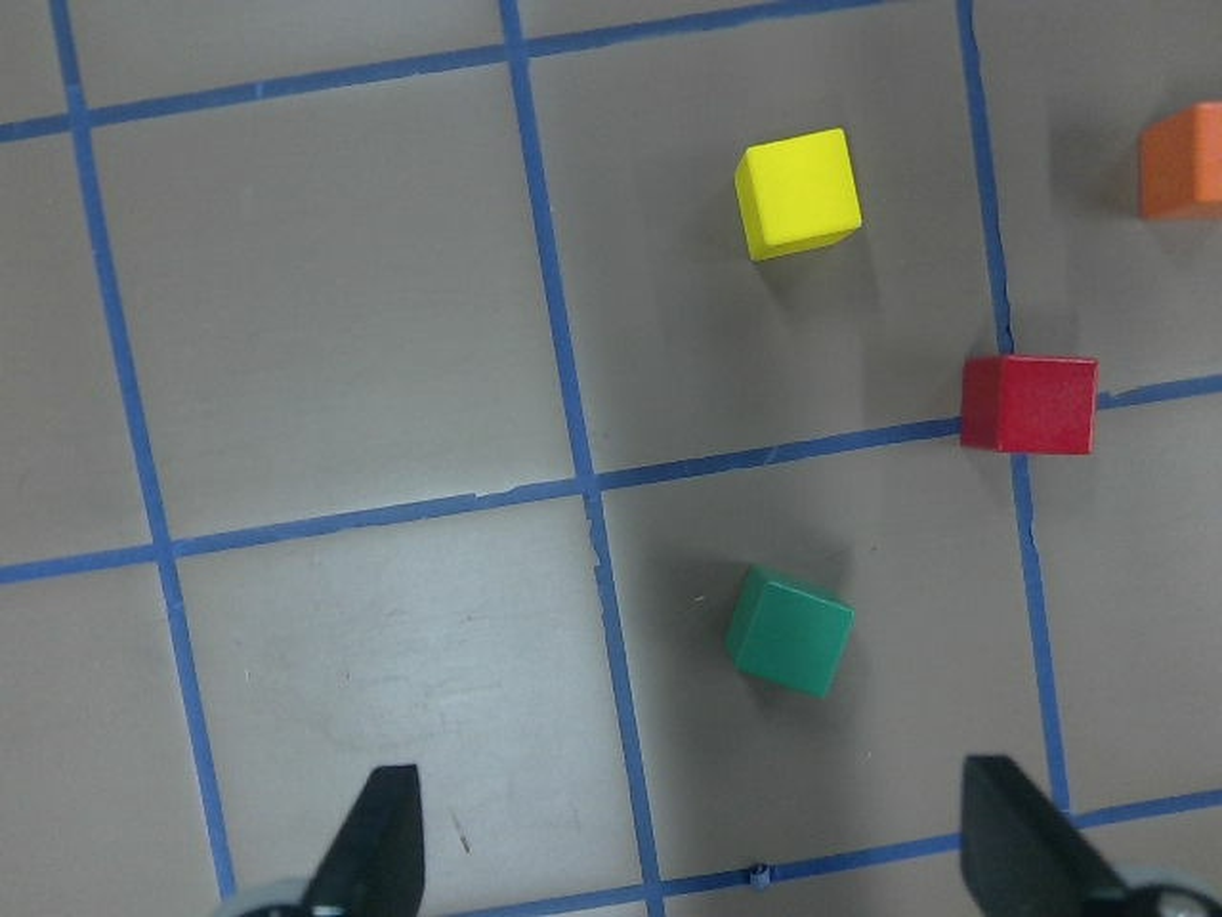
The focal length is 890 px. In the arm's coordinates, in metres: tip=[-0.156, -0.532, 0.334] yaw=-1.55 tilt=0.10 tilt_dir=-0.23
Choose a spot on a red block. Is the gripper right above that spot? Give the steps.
Red block: pixel (1024, 402)
Spot straight below the gripper: (629, 555)
Error right in the image ~ 0.199 m
Error up in the image ~ 0.080 m
Image right, in the arm's axes = (cos(yaw), sin(yaw)) = (cos(-1.55), sin(-1.55)) = (0.021, -1.000)
Image up, in the arm's axes = (-sin(yaw), cos(yaw)) = (1.000, 0.021)
Move = error right * image right + error up * image up = 0.199 * (0.021, -1.000) + 0.080 * (1.000, 0.021) = (0.084, -0.197) m
Goal = tip + move = (-0.156, -0.532) + (0.084, -0.197) = (-0.072, -0.729) m
Distance to move = sqrt(0.084**2 + (-0.197)**2) = 0.214 m
Lined up (within 0.02 m)? 0.214 >= 0.02, so no
